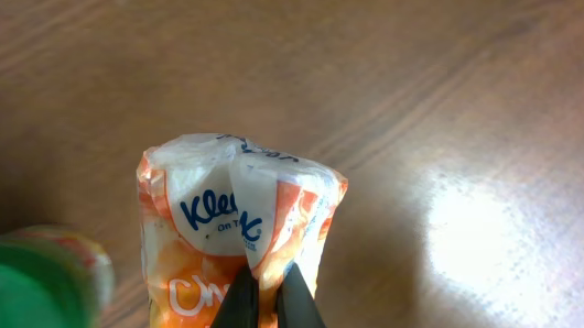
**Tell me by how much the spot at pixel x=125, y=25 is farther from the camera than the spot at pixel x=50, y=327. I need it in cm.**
8.8

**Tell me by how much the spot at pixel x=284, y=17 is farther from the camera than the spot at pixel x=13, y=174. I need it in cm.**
4.9

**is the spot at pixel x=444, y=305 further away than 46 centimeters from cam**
no

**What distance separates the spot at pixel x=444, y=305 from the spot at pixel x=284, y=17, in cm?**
23.2

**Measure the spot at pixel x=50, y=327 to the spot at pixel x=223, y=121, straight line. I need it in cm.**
13.9

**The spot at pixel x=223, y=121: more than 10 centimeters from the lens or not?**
yes

